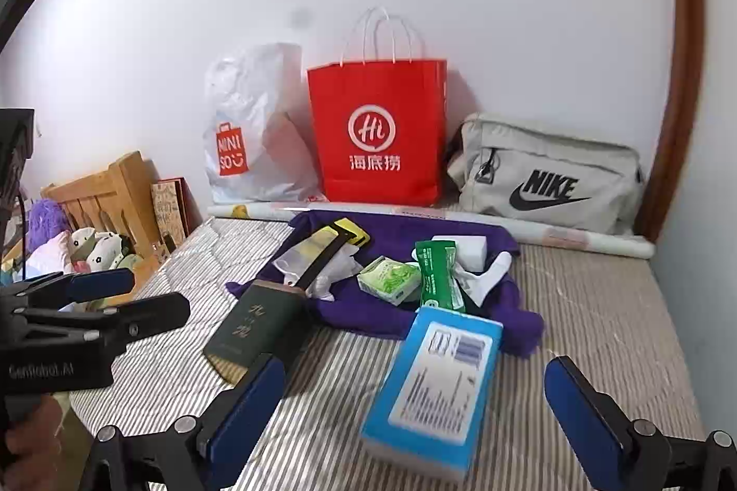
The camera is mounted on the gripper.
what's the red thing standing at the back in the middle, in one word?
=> bag
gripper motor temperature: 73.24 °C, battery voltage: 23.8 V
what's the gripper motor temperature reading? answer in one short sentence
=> the gripper motor temperature is 73.24 °C.
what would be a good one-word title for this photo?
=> clutter
Does a 5cm opening suffice to grasp the pale green tissue pack at pixel (390,279) across its width? True or false?
=> false
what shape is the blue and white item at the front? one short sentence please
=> it's a rectangular block shape.
Give the 3D distance separating the purple cloth at pixel (377,318) and the blue tissue pack at pixel (435,392). A rough figure will do.
=> The distance of the purple cloth at pixel (377,318) from the blue tissue pack at pixel (435,392) is about 13cm.
